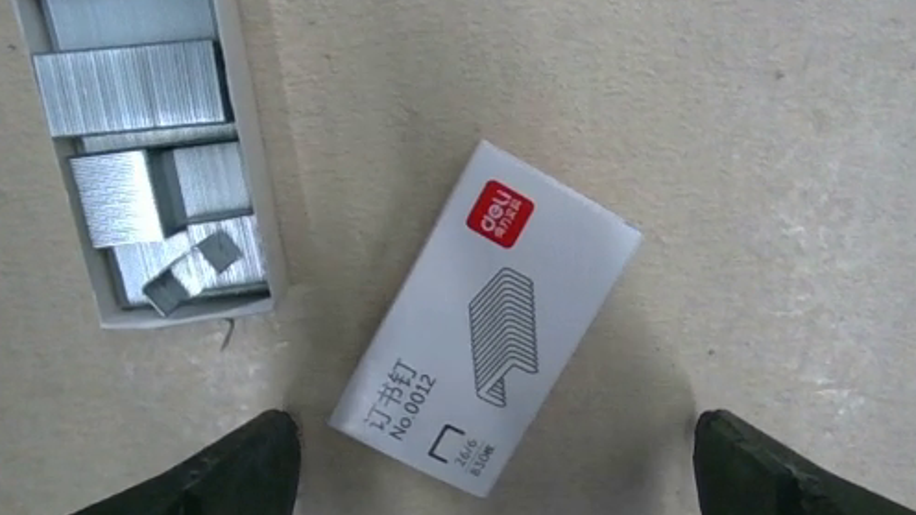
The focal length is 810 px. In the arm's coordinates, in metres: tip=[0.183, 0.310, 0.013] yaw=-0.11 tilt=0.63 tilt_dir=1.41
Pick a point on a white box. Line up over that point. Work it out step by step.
White box: at (519, 266)
Spot straight below the gripper: (495, 425)
Offset right in the picture ~ 0.004 m
Offset up in the picture ~ 0.032 m
Picture right, in the arm's axes = (cos(yaw), sin(yaw)) = (cos(-0.11), sin(-0.11)) = (0.994, -0.110)
Picture up, in the arm's axes = (-sin(yaw), cos(yaw)) = (0.110, 0.994)
Move = offset right * picture right + offset up * picture up = 0.004 * (0.994, -0.110) + 0.032 * (0.110, 0.994) = (0.007, 0.031) m
New position = tip + move = (0.183, 0.310) + (0.007, 0.031) = (0.190, 0.341) m
Distance to move = sqrt(0.007**2 + 0.031**2) = 0.032 m
Lined up before the move (within 0.02 m)? 0.032 >= 0.02, so no
